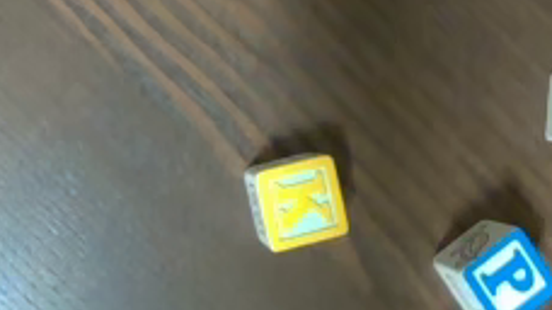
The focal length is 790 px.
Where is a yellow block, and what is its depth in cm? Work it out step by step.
Pixel: (296, 187)
Endpoints: (255, 212), (340, 191)
Apparent size = √((340 - 255)² + (212 - 191)²) = 88 px
Real size ≈ 3.2 cm
Depth = focal length · real size / apparent size = 790 · 3.2 / 88 = 28.7 cm
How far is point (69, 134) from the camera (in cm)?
30.9
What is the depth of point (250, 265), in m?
0.317
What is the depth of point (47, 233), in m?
0.306
